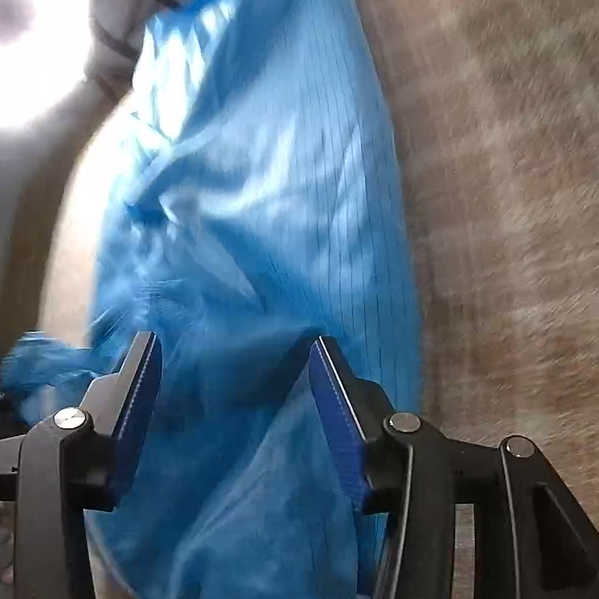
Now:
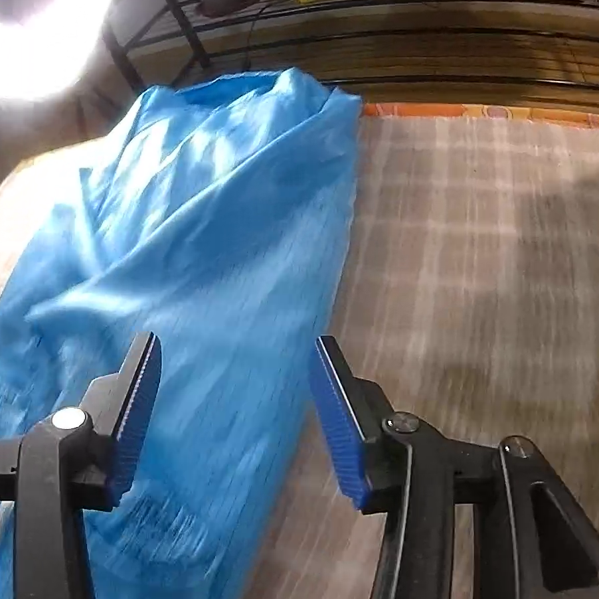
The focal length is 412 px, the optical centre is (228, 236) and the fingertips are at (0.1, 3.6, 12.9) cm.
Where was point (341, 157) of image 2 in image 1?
out of view
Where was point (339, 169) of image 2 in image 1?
out of view
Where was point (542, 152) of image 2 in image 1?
out of view
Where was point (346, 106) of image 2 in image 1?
out of view
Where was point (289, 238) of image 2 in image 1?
[301, 18]
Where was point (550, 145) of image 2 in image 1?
out of view
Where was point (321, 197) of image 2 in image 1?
out of view
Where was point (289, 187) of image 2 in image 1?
out of view
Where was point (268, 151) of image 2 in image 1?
out of view
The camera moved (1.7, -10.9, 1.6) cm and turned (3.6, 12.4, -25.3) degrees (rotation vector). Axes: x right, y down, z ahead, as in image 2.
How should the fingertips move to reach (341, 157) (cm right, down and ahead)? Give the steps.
In image 1: out of view, so can't triangulate
Depth: about 27.0 cm
Right of the camera: about 7.7 cm
Down from the camera: about -5.4 cm
From the fingertips = (right, down, depth) - fingertips = (7.7, -5.4, 27.0) - (0.1, 3.6, 12.9) = (7.6, -9.0, 14.1) cm
Is that point where the fingertips would close? no
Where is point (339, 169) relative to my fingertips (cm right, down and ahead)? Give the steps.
In image 1: out of view, so can't triangulate
Depth: about 26.5 cm
Right of the camera: about 7.4 cm
Down from the camera: about -4.5 cm
From the fingertips = (right, down, depth) - fingertips = (7.4, -4.5, 26.5) - (0.1, 3.6, 12.9) = (7.3, -8.1, 13.6) cm
Is that point where the fingertips would close? no
